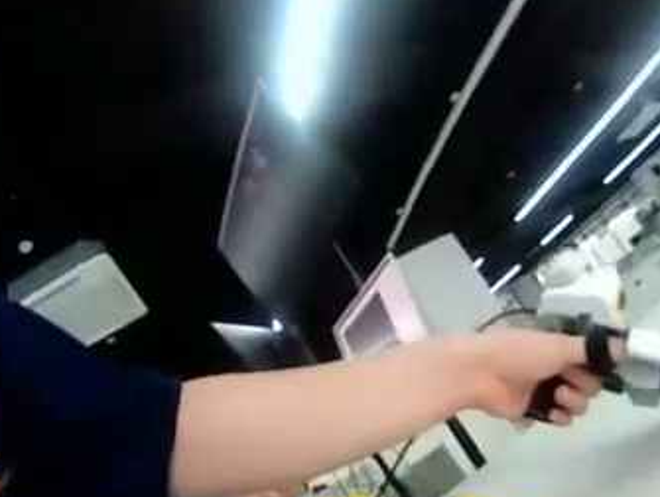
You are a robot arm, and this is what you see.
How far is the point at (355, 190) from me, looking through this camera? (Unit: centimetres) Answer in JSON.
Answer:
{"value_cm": 75.2}
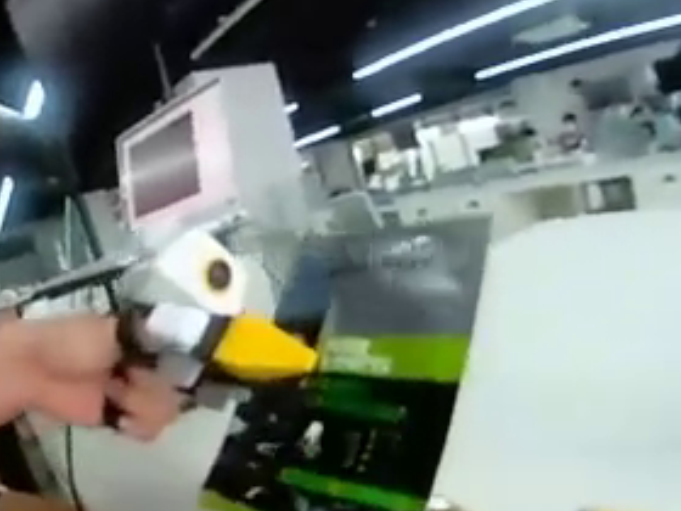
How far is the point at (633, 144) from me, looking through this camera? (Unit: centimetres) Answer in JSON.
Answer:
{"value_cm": 388.8}
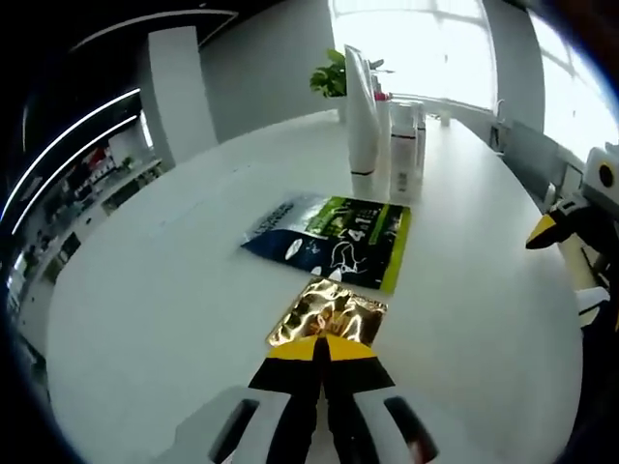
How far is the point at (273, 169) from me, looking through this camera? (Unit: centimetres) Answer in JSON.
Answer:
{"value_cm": 37.1}
